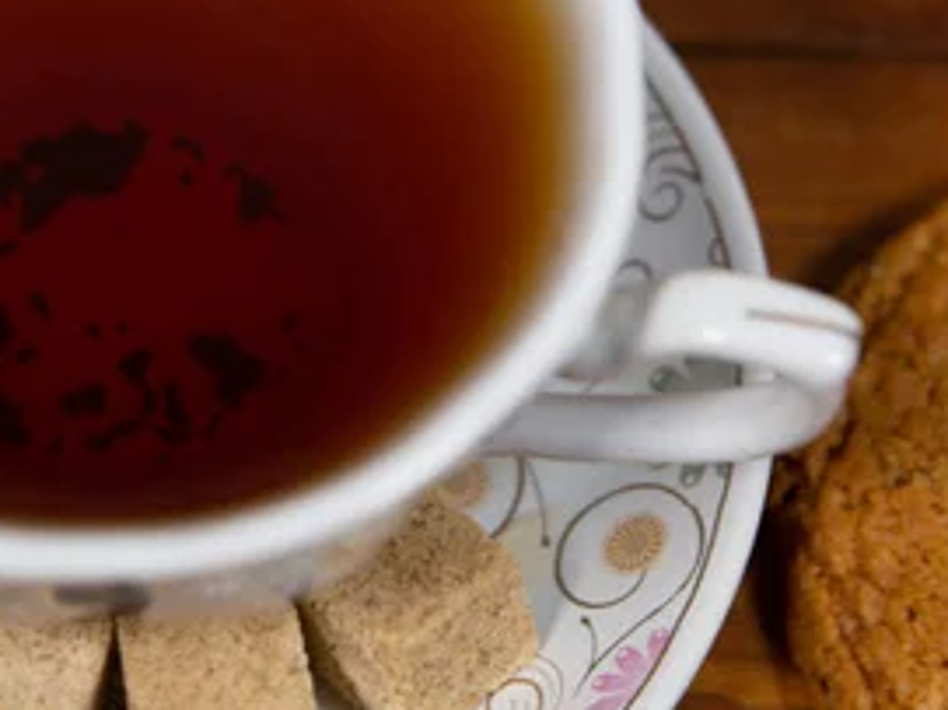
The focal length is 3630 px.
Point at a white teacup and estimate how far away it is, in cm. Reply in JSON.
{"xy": [414, 445], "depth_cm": 30.6}
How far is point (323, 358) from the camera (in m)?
0.342
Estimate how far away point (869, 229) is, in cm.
39.9
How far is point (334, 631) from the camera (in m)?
0.342
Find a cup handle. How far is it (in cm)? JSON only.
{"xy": [711, 334], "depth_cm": 30.9}
